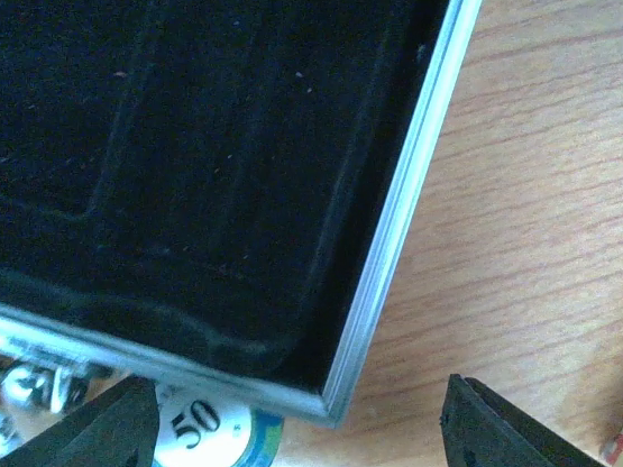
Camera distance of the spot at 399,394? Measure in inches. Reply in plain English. That's 4.1 inches.
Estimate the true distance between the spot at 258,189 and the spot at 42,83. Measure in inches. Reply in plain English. About 2.1 inches apart.
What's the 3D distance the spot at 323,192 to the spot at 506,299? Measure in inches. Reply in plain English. It comes to 2.0 inches.
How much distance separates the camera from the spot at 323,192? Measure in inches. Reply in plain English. Depth: 3.8 inches.
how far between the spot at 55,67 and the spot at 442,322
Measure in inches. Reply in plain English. Straight line: 4.2 inches.
